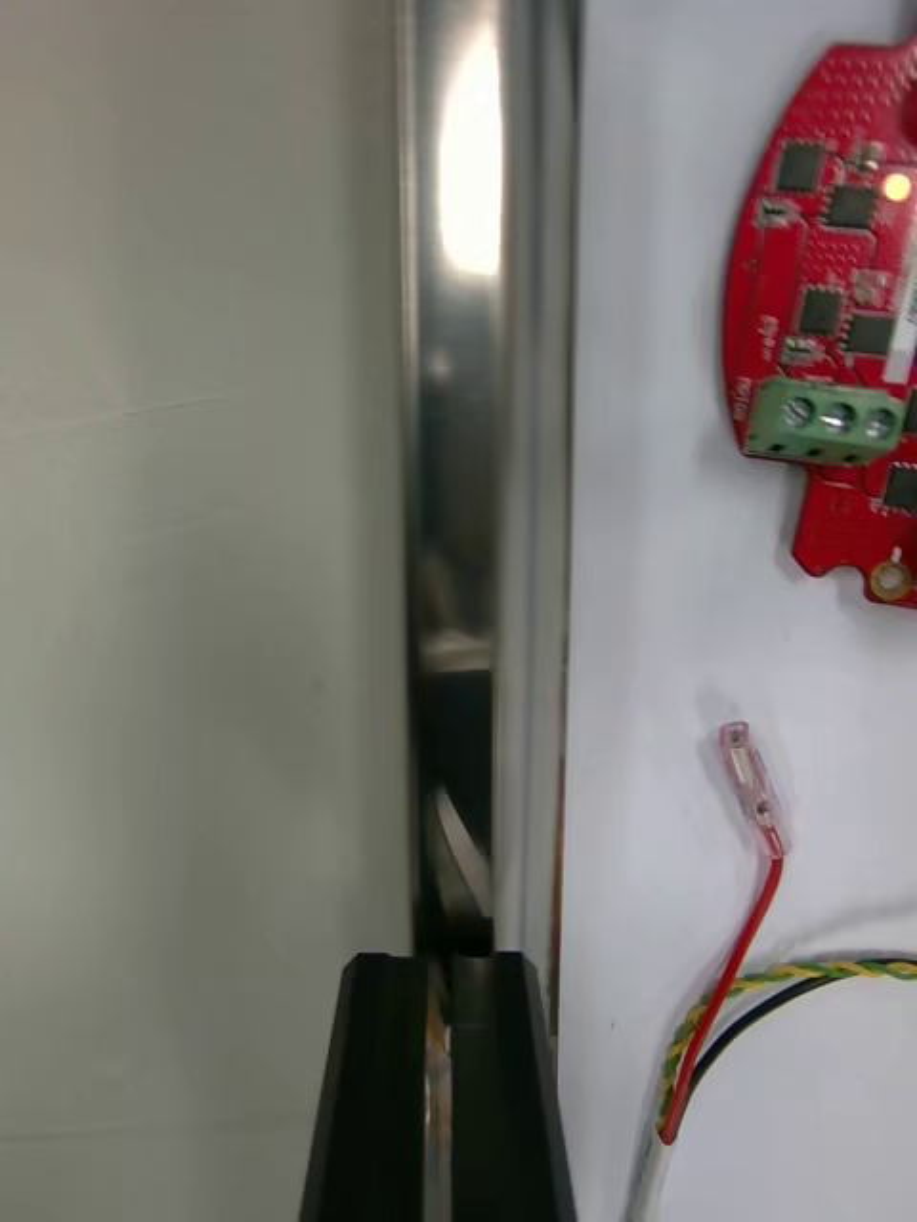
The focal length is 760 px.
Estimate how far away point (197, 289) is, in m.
0.106
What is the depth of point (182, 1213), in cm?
15.0
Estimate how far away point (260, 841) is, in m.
0.128
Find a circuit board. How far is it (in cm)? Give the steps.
Position in the image: (841, 289)
Edge pixels: (819, 62), (819, 575)
Apparent span = 575 - 62 = 513 px
Physical span: about 6.8 cm
Distance from the camera = focal length * physical span / apparent span = 760 * 6.8 / 513 = 10.1 cm
